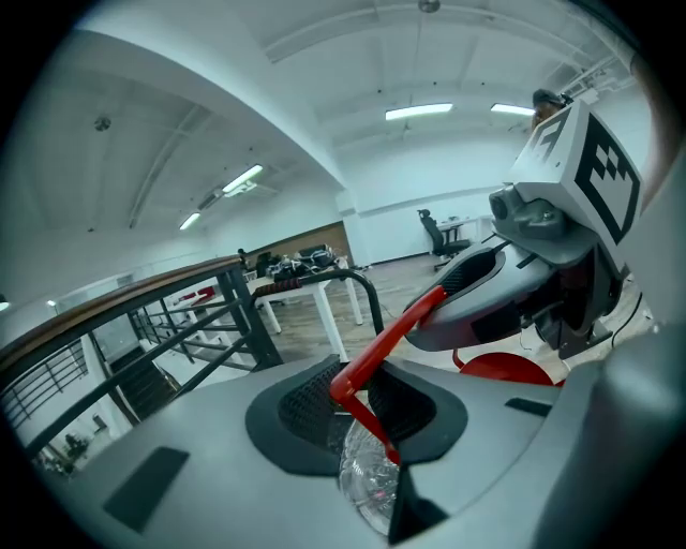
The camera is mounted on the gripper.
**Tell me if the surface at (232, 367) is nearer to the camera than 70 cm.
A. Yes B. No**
B. No

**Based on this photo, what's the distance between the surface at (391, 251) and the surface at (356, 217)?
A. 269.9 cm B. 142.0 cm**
B. 142.0 cm

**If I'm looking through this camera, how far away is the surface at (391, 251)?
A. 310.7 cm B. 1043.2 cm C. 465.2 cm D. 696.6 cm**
C. 465.2 cm

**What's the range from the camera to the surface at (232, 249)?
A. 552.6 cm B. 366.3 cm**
A. 552.6 cm

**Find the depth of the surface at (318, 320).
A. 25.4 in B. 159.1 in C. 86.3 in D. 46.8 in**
C. 86.3 in

